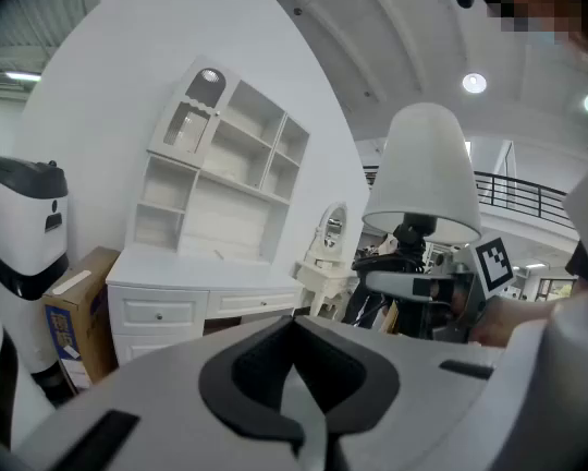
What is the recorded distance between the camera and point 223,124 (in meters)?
0.84

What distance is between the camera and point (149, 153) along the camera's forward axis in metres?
0.60

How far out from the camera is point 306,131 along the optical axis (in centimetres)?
120.5

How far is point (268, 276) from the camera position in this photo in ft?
3.27

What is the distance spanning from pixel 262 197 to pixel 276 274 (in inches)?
23.72

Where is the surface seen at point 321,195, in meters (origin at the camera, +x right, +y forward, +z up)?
(0.317, 1.841, 0.457)

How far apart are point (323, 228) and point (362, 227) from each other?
3.724 feet

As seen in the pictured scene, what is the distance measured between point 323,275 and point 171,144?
1.51 meters

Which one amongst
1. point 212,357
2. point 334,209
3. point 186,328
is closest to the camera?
point 212,357

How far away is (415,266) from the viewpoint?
17.2 cm

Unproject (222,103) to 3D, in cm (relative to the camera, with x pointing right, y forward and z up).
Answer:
(-40.1, 74.6, 75.3)

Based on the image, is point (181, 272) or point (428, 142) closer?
point (428, 142)

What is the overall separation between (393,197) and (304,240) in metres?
1.65

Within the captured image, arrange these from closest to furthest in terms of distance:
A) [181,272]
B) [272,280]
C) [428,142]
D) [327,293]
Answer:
[428,142] → [181,272] → [272,280] → [327,293]

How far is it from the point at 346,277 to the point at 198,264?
1478 millimetres

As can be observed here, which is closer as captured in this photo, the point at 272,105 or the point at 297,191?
the point at 272,105

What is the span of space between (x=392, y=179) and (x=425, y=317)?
0.579 ft

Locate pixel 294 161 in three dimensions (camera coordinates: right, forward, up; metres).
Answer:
(0.004, 1.194, 0.561)

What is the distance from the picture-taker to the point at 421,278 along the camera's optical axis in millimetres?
148

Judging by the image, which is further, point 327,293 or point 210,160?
point 327,293

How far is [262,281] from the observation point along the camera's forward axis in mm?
880

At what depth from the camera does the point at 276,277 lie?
39.91 inches

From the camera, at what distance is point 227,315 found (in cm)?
69.7
